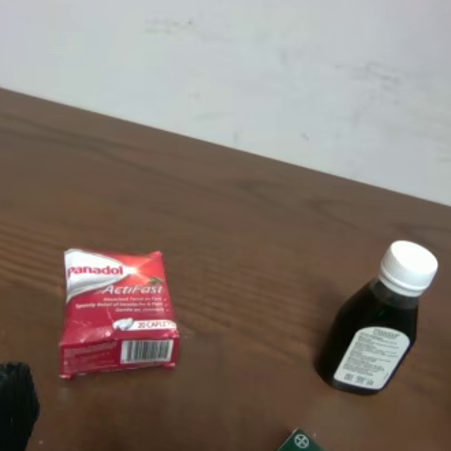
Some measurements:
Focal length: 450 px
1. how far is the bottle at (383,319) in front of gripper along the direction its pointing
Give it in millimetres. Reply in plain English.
About 147 mm along the axis.
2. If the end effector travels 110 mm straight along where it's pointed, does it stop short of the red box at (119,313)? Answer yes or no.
Yes.
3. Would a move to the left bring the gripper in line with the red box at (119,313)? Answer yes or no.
Yes.
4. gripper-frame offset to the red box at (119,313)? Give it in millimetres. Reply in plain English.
You'd move 71 mm to the left, 97 mm down and 150 mm forward.
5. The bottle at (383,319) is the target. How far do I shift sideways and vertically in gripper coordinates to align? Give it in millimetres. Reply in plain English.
Aligning the claw with the bottle at (383,319) in the gripper's frame takes 90 mm to the right and 98 mm down.
